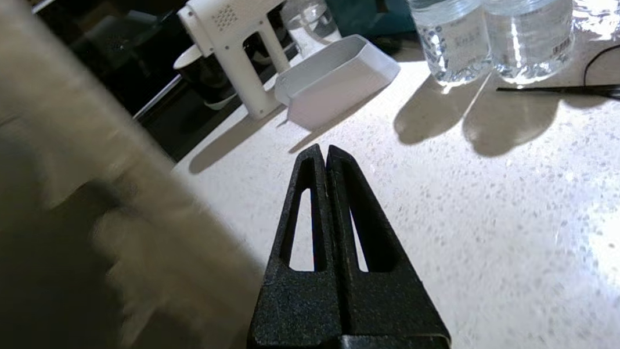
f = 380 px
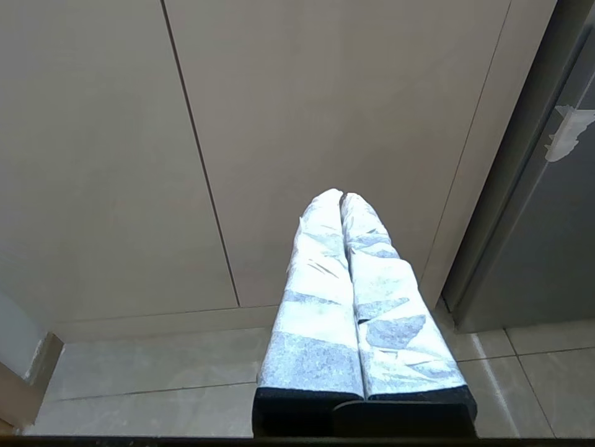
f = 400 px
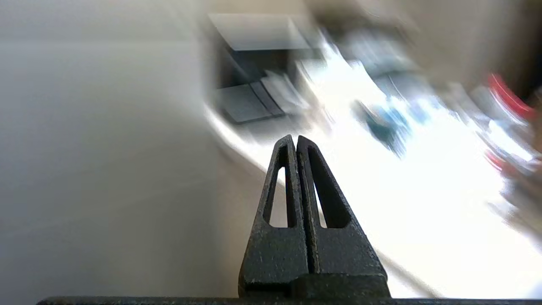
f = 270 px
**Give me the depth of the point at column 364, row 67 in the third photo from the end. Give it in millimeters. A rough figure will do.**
470 millimeters

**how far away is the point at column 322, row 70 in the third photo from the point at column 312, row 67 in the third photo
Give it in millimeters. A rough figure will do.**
49 millimeters

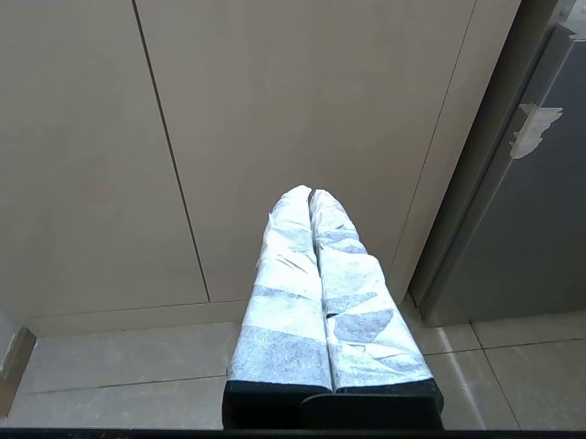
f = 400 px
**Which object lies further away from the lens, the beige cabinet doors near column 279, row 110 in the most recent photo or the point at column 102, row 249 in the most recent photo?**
the point at column 102, row 249 in the most recent photo

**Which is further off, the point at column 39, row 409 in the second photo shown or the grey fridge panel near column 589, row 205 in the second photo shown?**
the point at column 39, row 409 in the second photo shown

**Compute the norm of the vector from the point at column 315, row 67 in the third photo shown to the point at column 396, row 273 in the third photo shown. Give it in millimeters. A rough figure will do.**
861 millimeters

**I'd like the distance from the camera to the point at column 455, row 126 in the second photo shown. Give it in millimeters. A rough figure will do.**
675 millimeters

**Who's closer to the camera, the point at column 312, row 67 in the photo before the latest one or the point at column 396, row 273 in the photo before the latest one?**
the point at column 396, row 273 in the photo before the latest one

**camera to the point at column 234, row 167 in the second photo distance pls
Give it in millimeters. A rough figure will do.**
687 millimeters

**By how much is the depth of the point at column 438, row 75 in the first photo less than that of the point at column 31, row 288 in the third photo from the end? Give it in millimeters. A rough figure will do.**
446 millimeters

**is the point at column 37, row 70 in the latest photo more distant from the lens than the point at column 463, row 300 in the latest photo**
no

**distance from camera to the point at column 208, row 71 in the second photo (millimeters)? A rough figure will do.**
558 millimeters

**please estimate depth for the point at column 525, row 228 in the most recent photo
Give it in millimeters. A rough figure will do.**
815 millimeters

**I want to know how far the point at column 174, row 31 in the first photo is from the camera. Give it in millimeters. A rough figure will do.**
815 millimeters

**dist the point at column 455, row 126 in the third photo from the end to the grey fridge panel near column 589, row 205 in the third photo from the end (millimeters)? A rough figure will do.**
305 millimeters

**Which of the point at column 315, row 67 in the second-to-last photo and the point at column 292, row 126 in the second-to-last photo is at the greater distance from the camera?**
the point at column 315, row 67 in the second-to-last photo

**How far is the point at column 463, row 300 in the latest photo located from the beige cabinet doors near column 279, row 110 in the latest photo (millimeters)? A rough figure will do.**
694 millimeters

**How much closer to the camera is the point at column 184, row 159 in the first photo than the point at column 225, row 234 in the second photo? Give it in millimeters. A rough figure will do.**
200 millimeters

